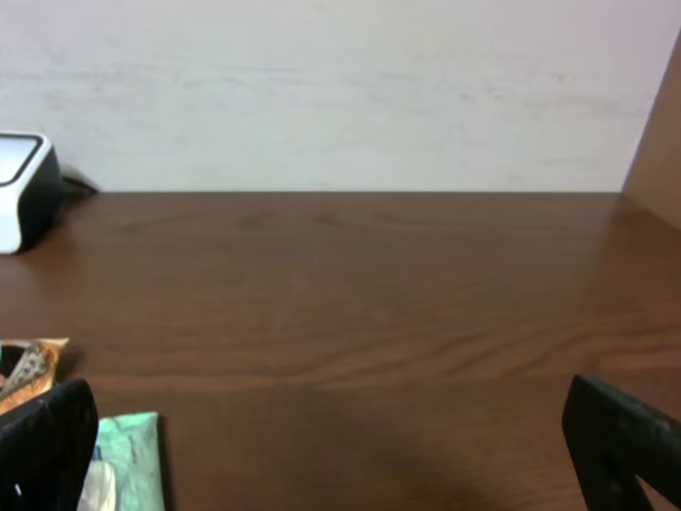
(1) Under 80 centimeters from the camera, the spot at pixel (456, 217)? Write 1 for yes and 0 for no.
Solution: 1
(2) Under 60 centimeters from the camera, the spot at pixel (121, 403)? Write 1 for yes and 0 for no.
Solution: 1
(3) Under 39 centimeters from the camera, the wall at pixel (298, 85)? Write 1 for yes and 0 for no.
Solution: 0
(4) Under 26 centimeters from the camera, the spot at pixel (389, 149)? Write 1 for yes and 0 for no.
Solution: 0
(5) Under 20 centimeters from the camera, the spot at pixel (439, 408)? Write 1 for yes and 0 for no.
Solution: 0
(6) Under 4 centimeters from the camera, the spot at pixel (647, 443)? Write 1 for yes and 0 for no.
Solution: 0
